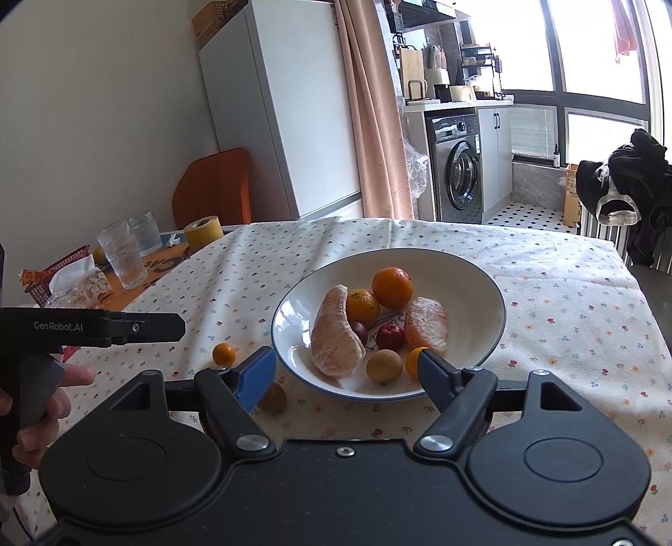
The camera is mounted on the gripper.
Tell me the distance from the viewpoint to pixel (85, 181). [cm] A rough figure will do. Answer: I'd estimate 94 cm.
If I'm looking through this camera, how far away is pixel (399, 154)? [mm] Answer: Roughly 1269 mm from the viewpoint.
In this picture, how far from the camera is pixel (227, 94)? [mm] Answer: 1070 mm from the camera.
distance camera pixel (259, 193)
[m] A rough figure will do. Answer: The camera is 1.21 m from pixel (259, 193).
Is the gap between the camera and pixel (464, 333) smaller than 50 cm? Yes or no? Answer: Yes
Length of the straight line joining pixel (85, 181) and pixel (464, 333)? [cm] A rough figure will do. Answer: roughly 145 cm
